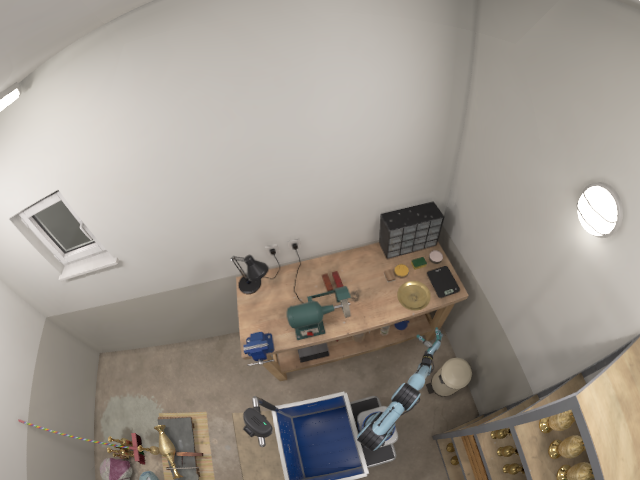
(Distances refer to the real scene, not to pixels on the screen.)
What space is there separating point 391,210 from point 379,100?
2.588ft

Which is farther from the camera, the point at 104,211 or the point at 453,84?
the point at 104,211

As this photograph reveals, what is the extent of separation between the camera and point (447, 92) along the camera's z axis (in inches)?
50.77

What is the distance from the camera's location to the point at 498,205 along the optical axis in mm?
1354

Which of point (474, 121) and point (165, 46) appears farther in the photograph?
point (474, 121)

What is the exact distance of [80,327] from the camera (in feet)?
7.005

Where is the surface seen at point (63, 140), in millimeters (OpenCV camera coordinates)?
(-1269, -492, 976)

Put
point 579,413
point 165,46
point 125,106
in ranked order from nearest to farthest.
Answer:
point 579,413
point 165,46
point 125,106

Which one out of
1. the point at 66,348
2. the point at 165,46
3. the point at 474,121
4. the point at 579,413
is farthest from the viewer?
the point at 66,348

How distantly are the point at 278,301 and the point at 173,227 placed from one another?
2.690 ft

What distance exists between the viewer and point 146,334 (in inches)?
95.38

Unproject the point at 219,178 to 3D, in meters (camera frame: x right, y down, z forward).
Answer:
(-0.519, -0.318, 1.414)

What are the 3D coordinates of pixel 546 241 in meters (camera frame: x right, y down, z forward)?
(1.027, 0.007, 1.036)

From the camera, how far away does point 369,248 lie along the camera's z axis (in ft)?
6.763

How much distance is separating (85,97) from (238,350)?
2393mm

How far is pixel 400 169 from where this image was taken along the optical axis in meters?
1.628

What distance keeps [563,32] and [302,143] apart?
127.4cm

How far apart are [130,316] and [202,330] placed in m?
0.711

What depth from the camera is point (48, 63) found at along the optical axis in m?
0.691

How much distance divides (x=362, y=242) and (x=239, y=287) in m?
0.925

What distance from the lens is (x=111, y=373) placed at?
2.421m

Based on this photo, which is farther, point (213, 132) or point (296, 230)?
point (296, 230)

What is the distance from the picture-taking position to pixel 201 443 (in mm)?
1966
